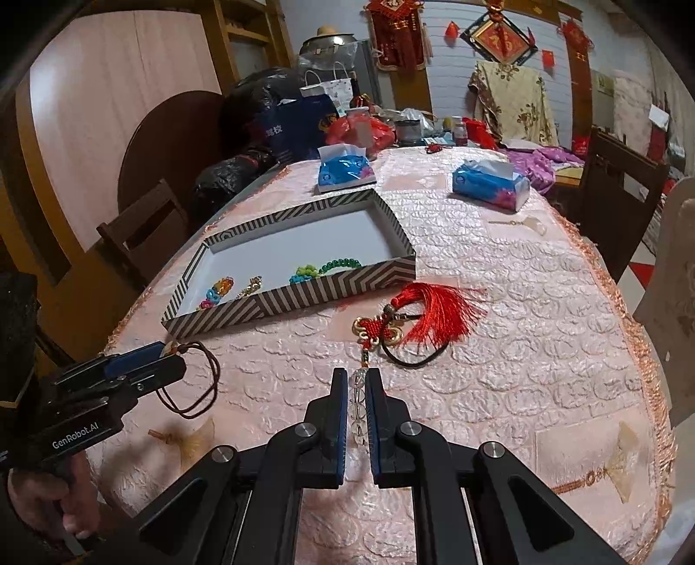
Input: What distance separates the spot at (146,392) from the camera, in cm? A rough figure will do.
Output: 13 centimeters.
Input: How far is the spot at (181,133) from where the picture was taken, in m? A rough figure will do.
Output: 0.92 meters.
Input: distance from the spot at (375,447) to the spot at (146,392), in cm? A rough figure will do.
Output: About 14 centimeters, straight-line.
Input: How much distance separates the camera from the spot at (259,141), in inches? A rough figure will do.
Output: About 47 inches from the camera.
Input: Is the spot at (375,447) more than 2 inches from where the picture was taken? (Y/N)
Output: Y
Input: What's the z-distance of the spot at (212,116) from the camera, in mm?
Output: Roughly 1077 millimeters.
